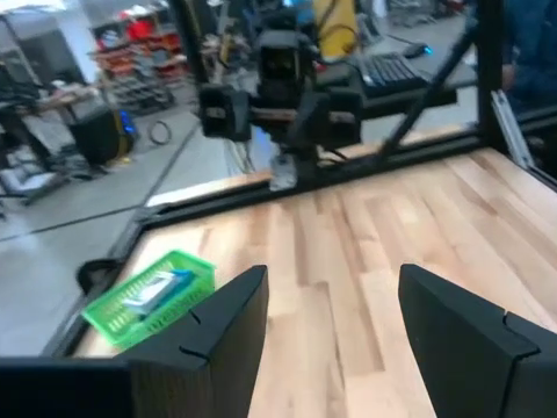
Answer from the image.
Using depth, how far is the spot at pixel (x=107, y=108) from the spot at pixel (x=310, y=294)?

around 462.9 cm

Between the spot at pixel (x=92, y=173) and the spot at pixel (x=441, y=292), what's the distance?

around 482.9 cm

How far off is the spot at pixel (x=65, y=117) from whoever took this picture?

around 459.1 cm

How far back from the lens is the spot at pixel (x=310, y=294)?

around 50.0 cm

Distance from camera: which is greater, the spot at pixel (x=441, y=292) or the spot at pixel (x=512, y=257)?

the spot at pixel (x=512, y=257)

